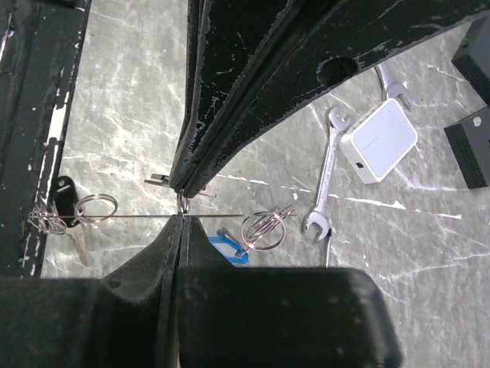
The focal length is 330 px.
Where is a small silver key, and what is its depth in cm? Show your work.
Pixel: (74, 231)
Edge pixels: (72, 227), (92, 262)
Span in the image = sqrt((92 - 72)^2 + (262 - 227)^2) = 40 px
True span: about 3.7 cm
Depth = focal length * true span / span in the image = 330 * 3.7 / 40 = 30.5 cm
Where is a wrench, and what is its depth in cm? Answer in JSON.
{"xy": [318, 218], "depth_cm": 38.7}
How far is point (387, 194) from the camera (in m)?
0.436
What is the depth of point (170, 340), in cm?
6.6
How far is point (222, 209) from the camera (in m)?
0.352
